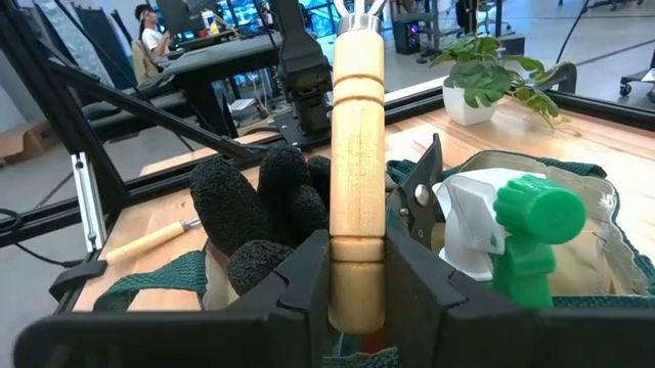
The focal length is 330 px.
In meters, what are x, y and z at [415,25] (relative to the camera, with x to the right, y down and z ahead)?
(1.289, -2.299, 4.706)

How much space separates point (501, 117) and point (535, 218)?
1.768ft

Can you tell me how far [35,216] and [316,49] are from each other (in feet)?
1.77

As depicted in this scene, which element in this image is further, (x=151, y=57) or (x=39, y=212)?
(x=151, y=57)

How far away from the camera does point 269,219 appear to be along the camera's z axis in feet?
0.46

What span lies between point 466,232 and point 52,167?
4.72 meters

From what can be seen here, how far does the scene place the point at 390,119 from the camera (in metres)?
0.62

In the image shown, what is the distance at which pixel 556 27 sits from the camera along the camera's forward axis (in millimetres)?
4289

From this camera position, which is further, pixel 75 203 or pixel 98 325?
pixel 75 203

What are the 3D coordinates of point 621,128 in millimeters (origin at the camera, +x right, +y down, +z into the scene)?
(396, -78, 439)

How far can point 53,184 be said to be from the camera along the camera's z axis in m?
3.18

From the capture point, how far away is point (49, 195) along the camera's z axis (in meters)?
2.94

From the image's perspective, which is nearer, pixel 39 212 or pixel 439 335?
pixel 439 335

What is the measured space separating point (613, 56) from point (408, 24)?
2.48 m

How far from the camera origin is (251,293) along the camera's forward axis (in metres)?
0.06

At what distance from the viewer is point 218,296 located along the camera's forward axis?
126mm

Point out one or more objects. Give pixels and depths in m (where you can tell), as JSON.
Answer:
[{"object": "pruning shears", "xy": [419, 199]}, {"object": "rake", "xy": [357, 153], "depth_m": 0.104}, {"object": "bag", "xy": [573, 255]}]

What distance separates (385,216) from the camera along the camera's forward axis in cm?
11.1
